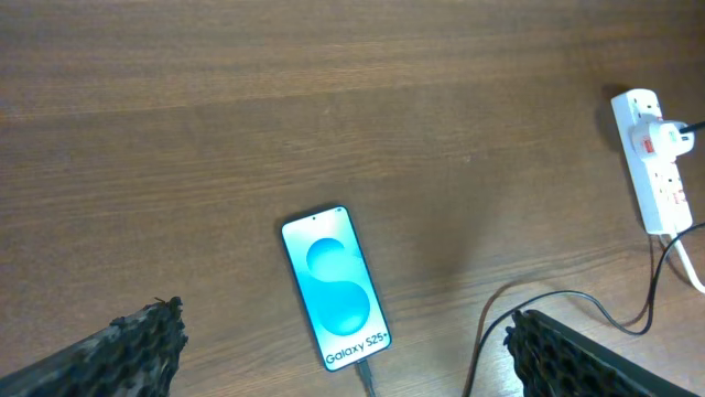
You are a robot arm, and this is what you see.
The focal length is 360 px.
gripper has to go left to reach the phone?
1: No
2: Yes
2
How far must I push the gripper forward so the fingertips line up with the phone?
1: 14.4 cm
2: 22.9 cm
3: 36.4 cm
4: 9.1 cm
2
